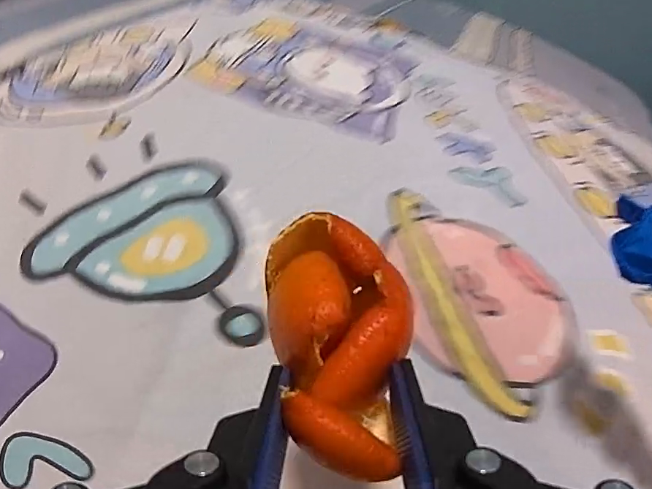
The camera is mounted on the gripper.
Ignore everything else; how wide is the curled orange peel?
1.5 in
Estimate how far the cartoon-print bed sheet @ (11, 293) lies from the curled orange peel @ (340, 302) in the physical scene.
8.9 in
